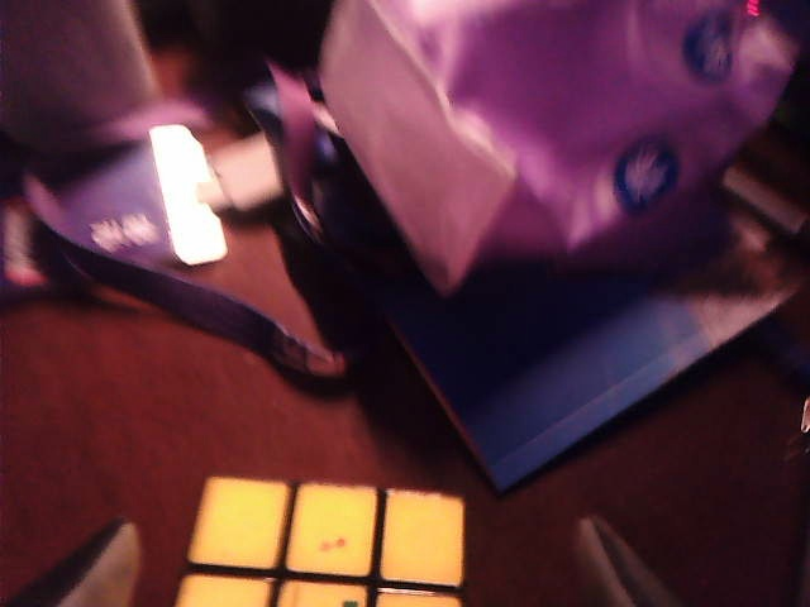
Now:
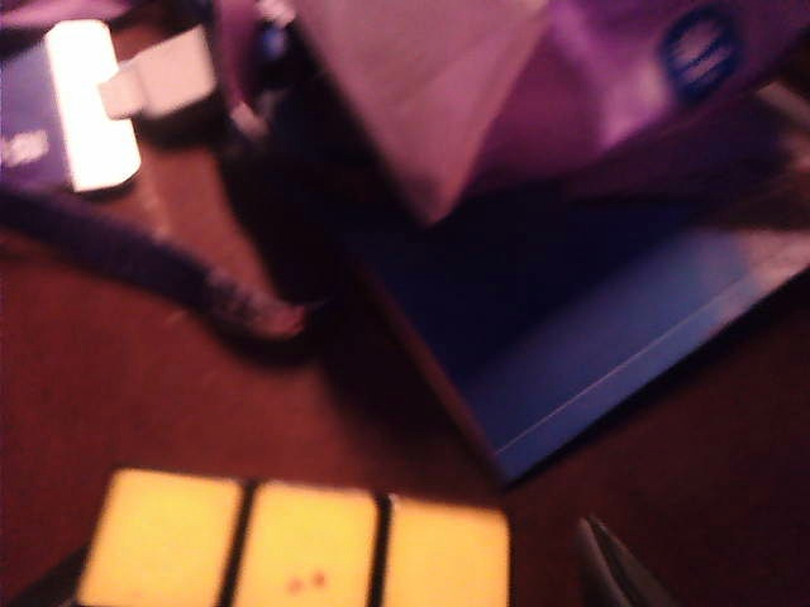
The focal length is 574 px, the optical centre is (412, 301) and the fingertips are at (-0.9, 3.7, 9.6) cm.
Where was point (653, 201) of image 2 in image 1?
[621, 274]
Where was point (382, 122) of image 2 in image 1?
[406, 219]
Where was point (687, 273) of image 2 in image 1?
[646, 332]
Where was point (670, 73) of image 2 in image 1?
[620, 190]
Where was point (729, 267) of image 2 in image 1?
[680, 328]
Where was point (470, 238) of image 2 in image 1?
[474, 303]
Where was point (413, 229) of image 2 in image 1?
[433, 296]
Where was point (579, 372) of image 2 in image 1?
[557, 407]
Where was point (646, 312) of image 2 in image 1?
[612, 362]
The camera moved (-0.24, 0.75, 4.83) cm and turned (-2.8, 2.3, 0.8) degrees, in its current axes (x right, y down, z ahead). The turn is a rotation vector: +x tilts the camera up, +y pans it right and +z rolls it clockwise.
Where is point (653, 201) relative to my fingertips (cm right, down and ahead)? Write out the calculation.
Same point in image 1: (621, 274)
Lens distortion: small
With the camera's turn undone = (621, 274) rotated by (2.8, -2.3, -0.8) degrees = (595, 244)
Disparity in x = 595 - 653 = -58 px
Pixels from centre = 595 - 412 = 183 px
Depth = (focal length · move right - pixels from centre · move ahead) / disparity = (574 · (-0.24) - 183 · 4.83) / (-58) = (-137.76 - 883.89) / (-58) = -1021.65 / (-58) = 17.6 cm
Right of the camera = (x - centre x) · depth / focal length = (653 - 412) · 17.6 / 574 = 7.4 cm
Down from the camera = (y - centre y) · depth / focal length = (201 - 301) · 17.6 / 574 = -3.1 cm
From the fingertips = (right, down, depth) - fingertips = (7.4, -3.1, 17.6) - (-0.9, 3.7, 9.6) = (8.3, -6.8, 8.0) cm
Between the fingers? no
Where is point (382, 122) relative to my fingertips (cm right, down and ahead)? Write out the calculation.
Same point in image 1: (406, 219)
Lens distortion: small
With the camera's turn undone = (406, 219) rotated by (2.8, -2.3, -0.8) degrees = (381, 190)
Disparity in y = 190 - 122 = 68 px
Pixels from centre = 190 - 301 = -111 px
Depth = (focal length · move down - pixels from centre · move ahead) / disparity = (574 · 0.75 - (-111) · 4.83) / 68 = (430.5 - (-536.13)) / 68 = 966.63 / 68 = 14.2 cm
Right of the camera = (x - centre x) · depth / focal length = (382 - 412) · 14.2 / 574 = -0.7 cm
Down from the camera = (y - centre y) · depth / focal length = (122 - 301) · 14.2 / 574 = -4.4 cm
From the fingertips = (right, down, depth) - fingertips = (-0.7, -4.4, 14.2) - (-0.9, 3.7, 9.6) = (0.2, -8.1, 4.6) cm
Between the fingers? no
